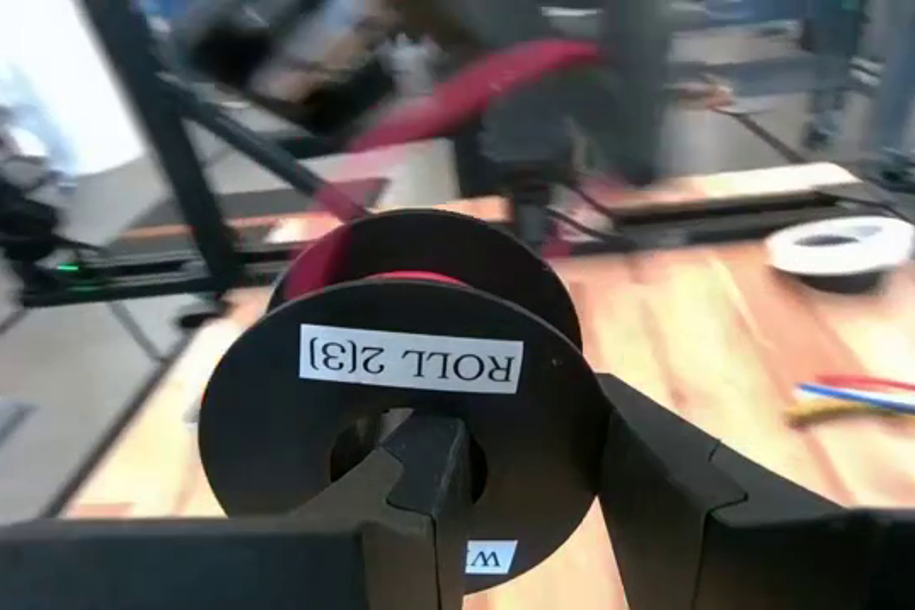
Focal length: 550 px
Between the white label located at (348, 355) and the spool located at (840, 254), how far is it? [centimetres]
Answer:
52.6
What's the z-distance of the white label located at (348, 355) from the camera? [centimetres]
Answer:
8.6
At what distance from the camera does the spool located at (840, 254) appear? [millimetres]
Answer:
486
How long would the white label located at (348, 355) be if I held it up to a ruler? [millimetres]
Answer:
34
